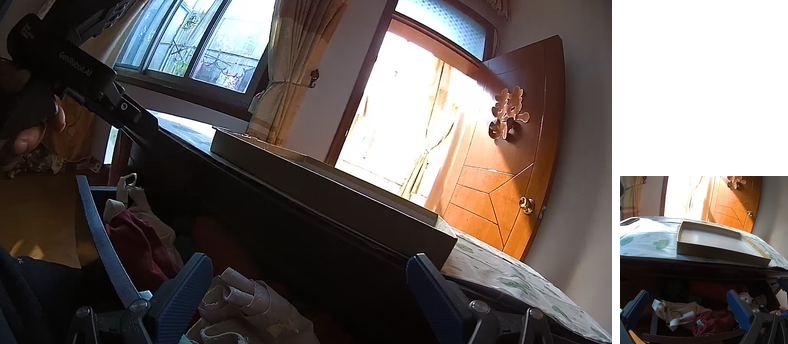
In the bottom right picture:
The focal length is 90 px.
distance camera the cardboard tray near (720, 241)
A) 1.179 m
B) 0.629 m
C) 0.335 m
C) 0.335 m
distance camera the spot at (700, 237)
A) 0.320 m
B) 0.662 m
A) 0.320 m
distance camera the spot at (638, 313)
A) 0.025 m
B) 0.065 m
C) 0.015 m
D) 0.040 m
B) 0.065 m
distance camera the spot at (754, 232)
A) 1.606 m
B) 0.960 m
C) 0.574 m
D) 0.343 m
B) 0.960 m
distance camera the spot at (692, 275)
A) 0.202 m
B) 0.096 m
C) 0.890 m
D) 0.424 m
A) 0.202 m
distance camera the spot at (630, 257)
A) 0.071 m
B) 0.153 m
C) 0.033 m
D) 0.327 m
B) 0.153 m
